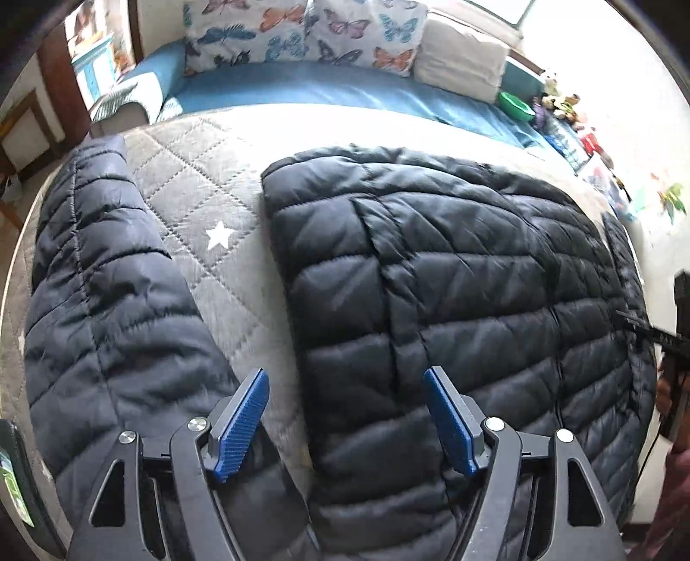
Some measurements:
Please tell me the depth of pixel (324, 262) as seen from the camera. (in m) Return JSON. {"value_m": 0.154}
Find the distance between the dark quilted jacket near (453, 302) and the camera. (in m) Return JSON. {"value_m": 0.165}
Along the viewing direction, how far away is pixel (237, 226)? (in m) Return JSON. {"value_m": 0.195}
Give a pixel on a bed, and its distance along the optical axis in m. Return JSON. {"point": [207, 207], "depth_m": 0.196}
